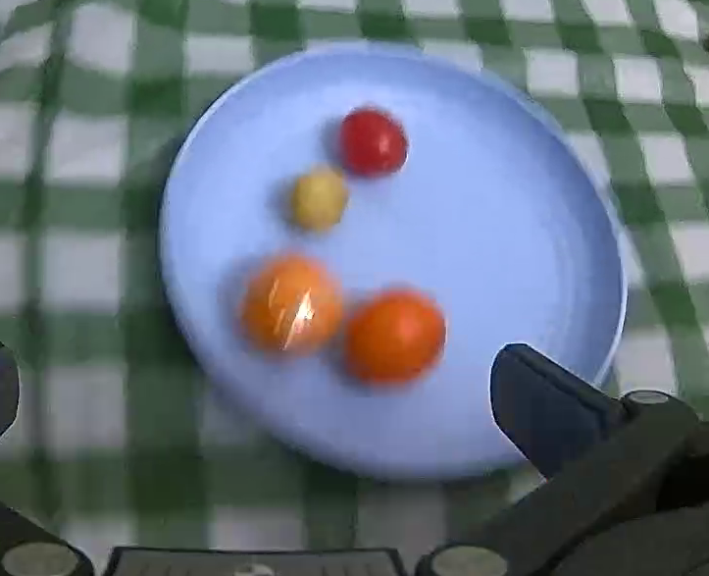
Q: More than 10 centimeters between the camera and the surface at [359, 320]? (Y/N)
A: Y
Q: Tell me if the surface at [428, 540] is nearer to the camera than 14 centimeters. (Y/N)
A: N
Q: Range to the surface at [106, 336]? Answer in centimetres.
A: 26.5 centimeters or so.
Q: Kindly provide the distance between the surface at [106, 336] and the surface at [353, 377]. Answer in centimetres.
A: Somewhere around 9.5 centimeters.
Q: Camera distance of the surface at [34, 380]? Answer in centimetres.
A: Maybe 24.8 centimeters.
Q: Q: distance between the surface at [371, 346] and the surface at [428, 540]? Answer in centimetres.
A: Around 7.7 centimeters.
Q: How far back from the lens is the surface at [353, 377]? Answer in centimetres.
A: About 27.6 centimeters.
Q: please estimate depth for the surface at [371, 346]
Answer in centimetres.
A: Approximately 26.6 centimeters.
